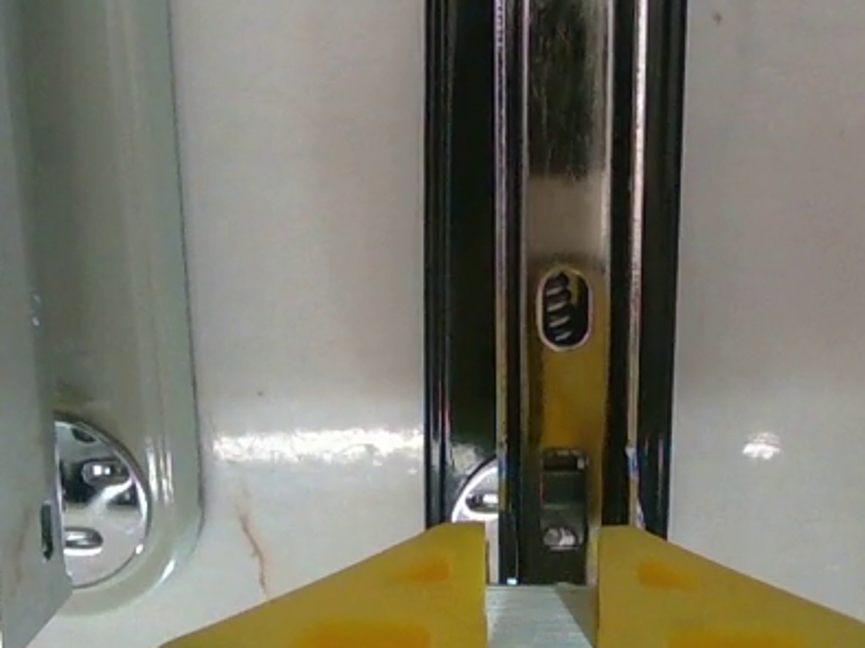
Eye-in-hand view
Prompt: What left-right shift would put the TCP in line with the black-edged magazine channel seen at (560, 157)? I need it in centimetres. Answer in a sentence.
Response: The horizontal offset in the image from the tool tip to the black-edged magazine channel seen at (560, 157) is 0.1 cm right.

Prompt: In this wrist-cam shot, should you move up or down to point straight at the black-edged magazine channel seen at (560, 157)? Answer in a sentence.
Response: The gripper, to aim squarely at the black-edged magazine channel seen at (560, 157), must move in the image up.

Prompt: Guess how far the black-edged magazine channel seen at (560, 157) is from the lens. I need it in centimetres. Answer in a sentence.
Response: The black-edged magazine channel seen at (560, 157) sits 9.4 cm from the camera.

